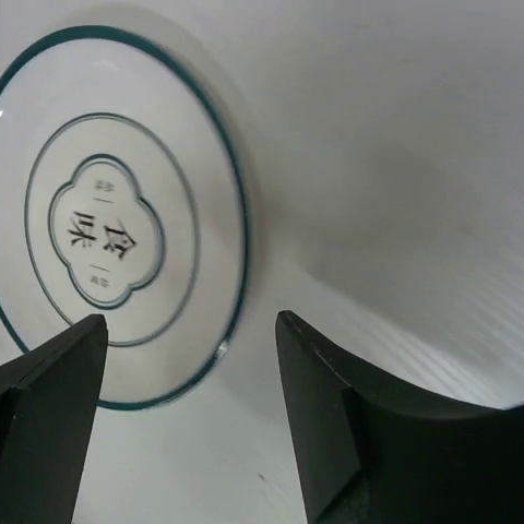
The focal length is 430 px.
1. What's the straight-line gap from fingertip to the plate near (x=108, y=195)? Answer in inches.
around 3.8 in
